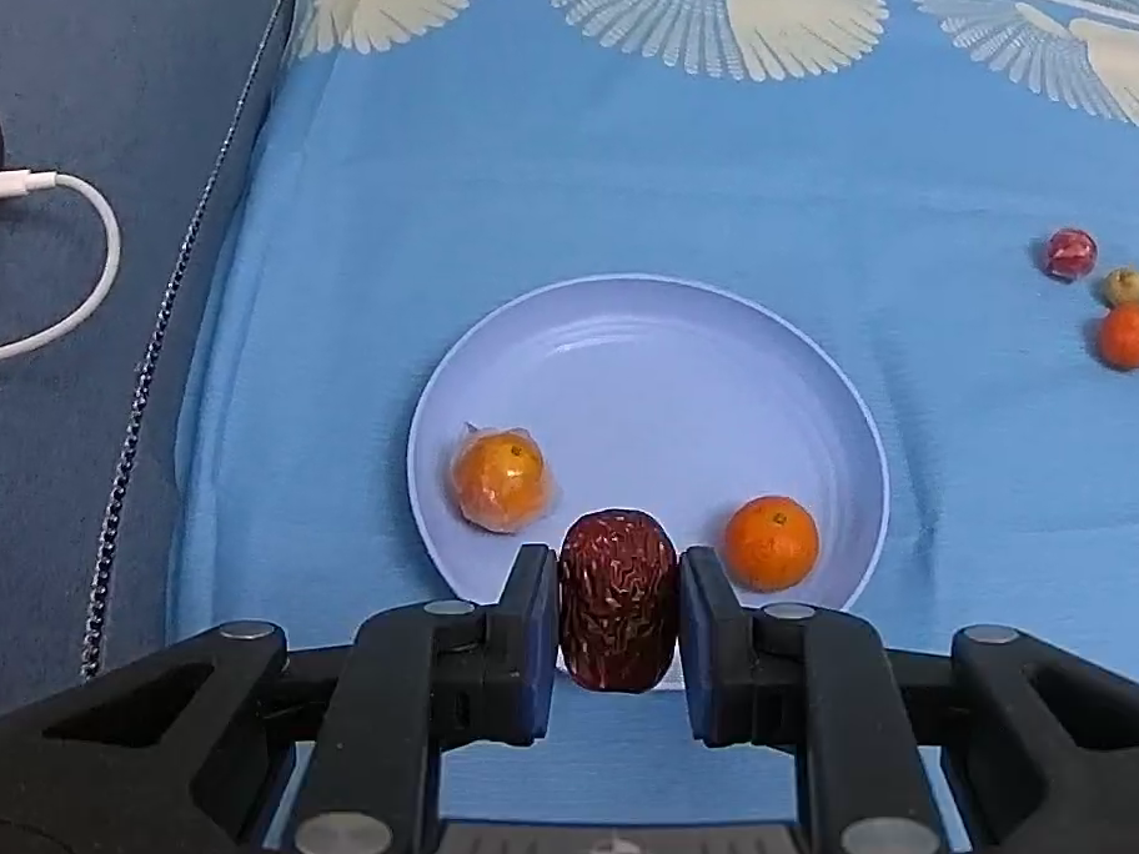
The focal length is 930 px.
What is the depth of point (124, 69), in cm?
35.7
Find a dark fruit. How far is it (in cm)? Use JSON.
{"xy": [618, 558], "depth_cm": 14.0}
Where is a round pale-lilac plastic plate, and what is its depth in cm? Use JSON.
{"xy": [673, 401], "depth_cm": 42.4}
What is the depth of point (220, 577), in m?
0.333
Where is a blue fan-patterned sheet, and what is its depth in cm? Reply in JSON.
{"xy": [833, 103], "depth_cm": 59.5}
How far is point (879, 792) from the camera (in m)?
0.066
